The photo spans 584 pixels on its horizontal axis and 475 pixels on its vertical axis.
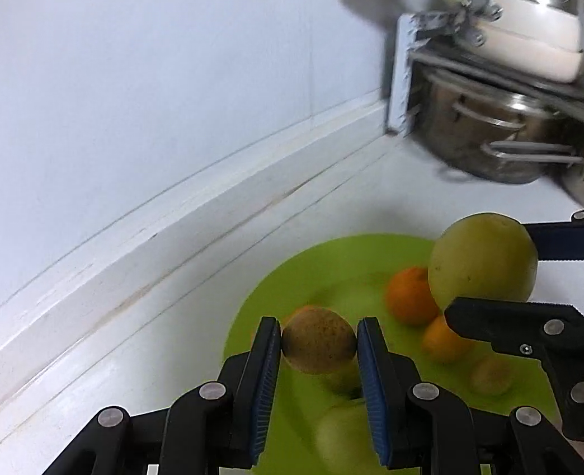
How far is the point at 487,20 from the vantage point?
26.8 cm

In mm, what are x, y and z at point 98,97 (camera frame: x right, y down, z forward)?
(-125, -89, 182)

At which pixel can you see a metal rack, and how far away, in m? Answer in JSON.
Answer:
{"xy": [515, 81], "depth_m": 0.269}

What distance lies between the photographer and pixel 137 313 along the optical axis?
0.250 m

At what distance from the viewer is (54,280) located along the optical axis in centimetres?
20.8

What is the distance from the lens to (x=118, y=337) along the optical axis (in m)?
0.233

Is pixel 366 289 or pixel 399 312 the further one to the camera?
pixel 366 289

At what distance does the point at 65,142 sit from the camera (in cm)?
17.9

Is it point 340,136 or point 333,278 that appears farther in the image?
point 340,136

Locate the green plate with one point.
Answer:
(267,307)

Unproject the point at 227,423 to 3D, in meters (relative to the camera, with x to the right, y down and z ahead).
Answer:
(-0.016, 0.044, 0.072)

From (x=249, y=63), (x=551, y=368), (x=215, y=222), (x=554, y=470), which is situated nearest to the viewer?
(x=554, y=470)

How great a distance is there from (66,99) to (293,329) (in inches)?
7.43

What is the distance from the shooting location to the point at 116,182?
0.727 feet

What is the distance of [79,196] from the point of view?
203mm

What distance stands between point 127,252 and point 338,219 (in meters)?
0.188

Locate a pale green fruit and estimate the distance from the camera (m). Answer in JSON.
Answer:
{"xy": [351, 442], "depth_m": 0.134}

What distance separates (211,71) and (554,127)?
365 millimetres

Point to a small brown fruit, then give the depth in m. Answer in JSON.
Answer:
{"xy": [318, 339], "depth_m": 0.114}

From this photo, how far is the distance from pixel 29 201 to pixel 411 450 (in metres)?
0.237

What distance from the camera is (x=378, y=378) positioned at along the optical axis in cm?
8.4
